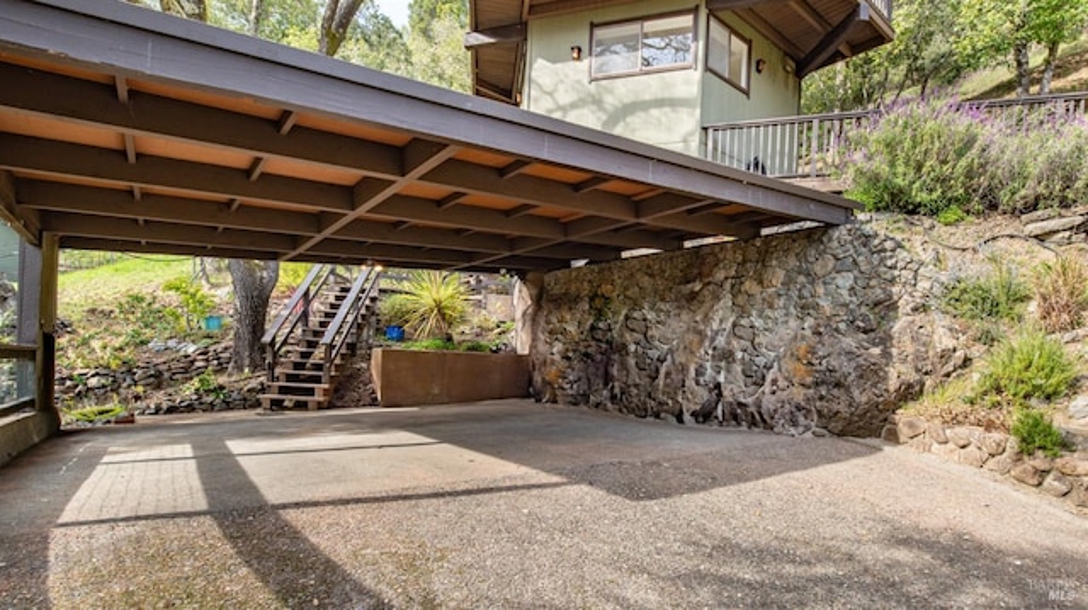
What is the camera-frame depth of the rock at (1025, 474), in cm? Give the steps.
Edge pixels: (1011, 467), (1041, 482)
Physical span across the view: about 22.3 cm
Span in the image = sqrt((1041 - 1011)^2 + (482 - 467)^2) = 34 px
Focal length: about 550 px
Distance from the camera = focal length * physical span / span in the image = 550 * 22.3 / 34 = 360.7 cm
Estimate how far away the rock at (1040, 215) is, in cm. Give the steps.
Edge pixels: (1020, 220), (1060, 211)
Physical span across the view: about 37.5 cm
Span in the image = sqrt((1060 - 1020)^2 + (220 - 211)^2) = 41 px
Distance from the camera = focal length * physical span / span in the image = 550 * 37.5 / 41 = 503.0 cm
